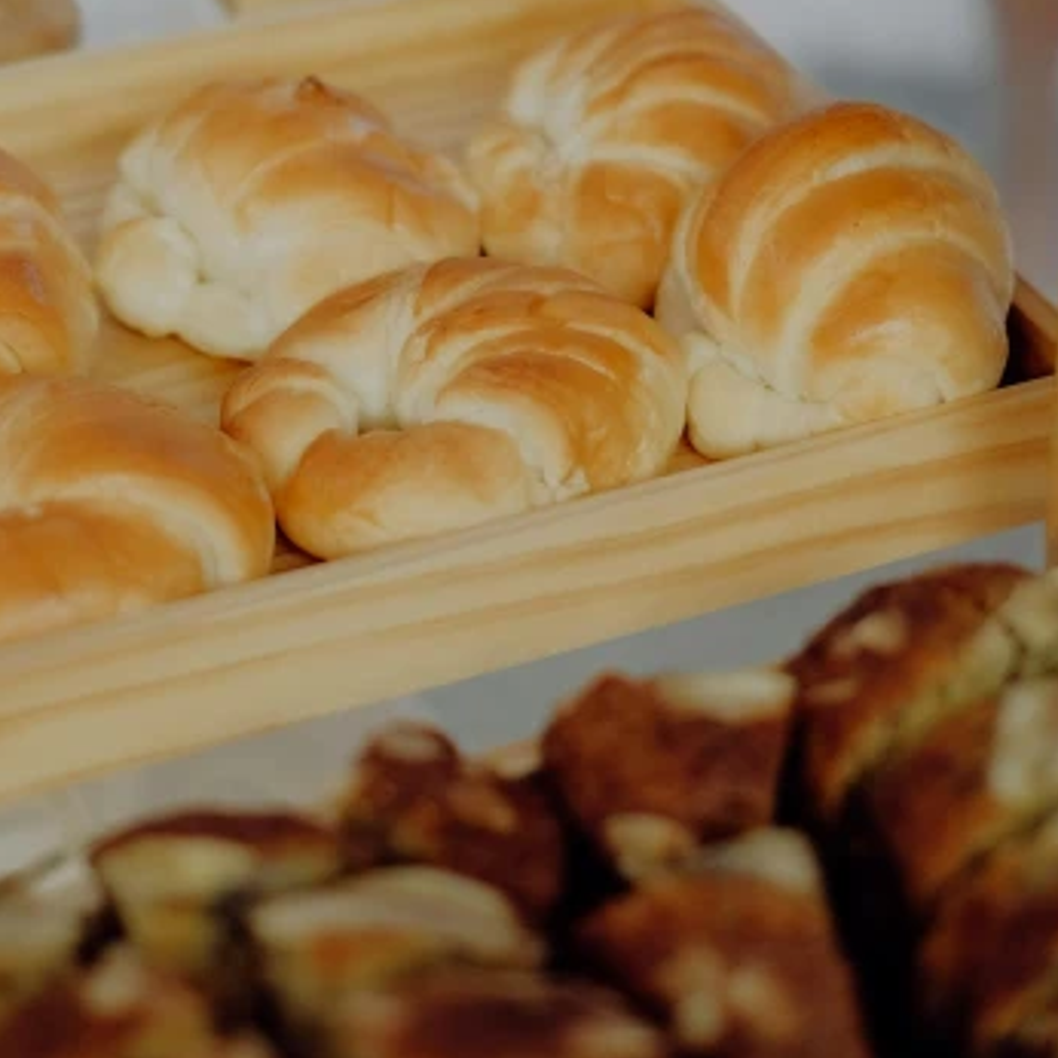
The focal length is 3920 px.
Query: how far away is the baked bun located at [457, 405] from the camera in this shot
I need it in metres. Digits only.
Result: 0.934
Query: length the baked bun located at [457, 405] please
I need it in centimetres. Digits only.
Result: 11.0
